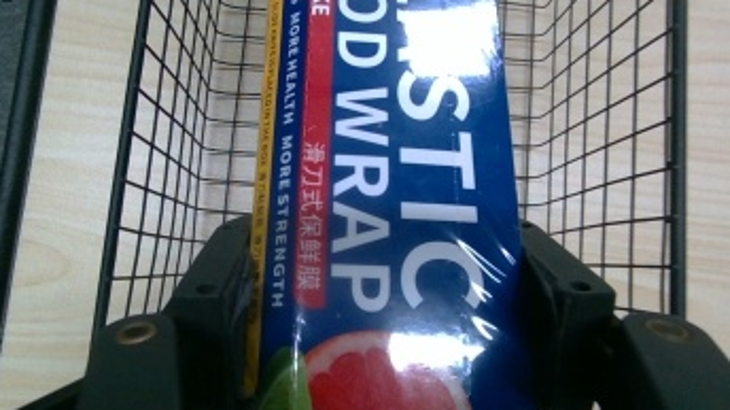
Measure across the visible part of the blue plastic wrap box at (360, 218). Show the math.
True span: about 4.5 cm
Edges: (268, 218), (516, 218)
Apparent span = 516 - 268 = 248 px
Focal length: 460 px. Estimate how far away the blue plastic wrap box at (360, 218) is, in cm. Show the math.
Depth = focal length * true span / apparent span = 460 * 4.5 / 248 = 8.3 cm
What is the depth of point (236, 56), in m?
0.199
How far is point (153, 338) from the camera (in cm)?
6.7
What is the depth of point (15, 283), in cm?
18.8
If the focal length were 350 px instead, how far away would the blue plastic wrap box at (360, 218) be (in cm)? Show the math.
Depth = focal length * true span / apparent span = 350 * 4.5 / 248 = 6.4 cm
